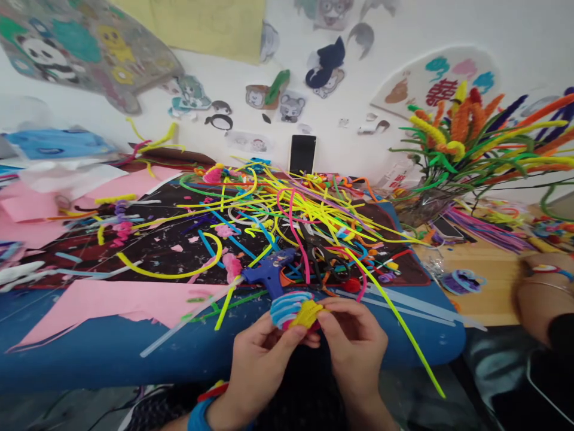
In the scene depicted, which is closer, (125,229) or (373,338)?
(373,338)

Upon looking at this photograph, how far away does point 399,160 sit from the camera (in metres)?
0.607

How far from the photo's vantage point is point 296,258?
340 mm

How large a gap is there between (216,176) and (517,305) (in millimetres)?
776

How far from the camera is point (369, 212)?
0.494m

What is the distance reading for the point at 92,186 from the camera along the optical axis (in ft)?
1.226

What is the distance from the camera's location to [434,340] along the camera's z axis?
288 mm

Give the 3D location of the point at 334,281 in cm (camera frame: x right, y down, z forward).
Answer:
(8.3, 15.0, 32.1)

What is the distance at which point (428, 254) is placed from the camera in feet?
1.550

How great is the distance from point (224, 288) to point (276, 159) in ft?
1.616

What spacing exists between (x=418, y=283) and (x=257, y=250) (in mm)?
313

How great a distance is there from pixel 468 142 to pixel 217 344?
1.871 ft

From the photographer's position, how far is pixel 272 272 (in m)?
0.282

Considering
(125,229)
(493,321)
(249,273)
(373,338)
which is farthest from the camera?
(493,321)

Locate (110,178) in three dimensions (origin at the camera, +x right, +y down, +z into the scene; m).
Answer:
(-0.367, -0.102, 0.399)

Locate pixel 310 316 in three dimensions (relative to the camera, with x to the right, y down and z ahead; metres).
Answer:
(0.025, 0.140, 0.194)

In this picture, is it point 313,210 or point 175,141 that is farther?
point 175,141

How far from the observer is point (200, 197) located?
1.401ft

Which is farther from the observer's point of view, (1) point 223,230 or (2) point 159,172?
(2) point 159,172

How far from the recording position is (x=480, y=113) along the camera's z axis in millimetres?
313

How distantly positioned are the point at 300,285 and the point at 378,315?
13.5cm

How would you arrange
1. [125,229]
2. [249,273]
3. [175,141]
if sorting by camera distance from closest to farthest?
[249,273]
[125,229]
[175,141]

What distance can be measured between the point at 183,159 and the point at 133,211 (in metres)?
0.268
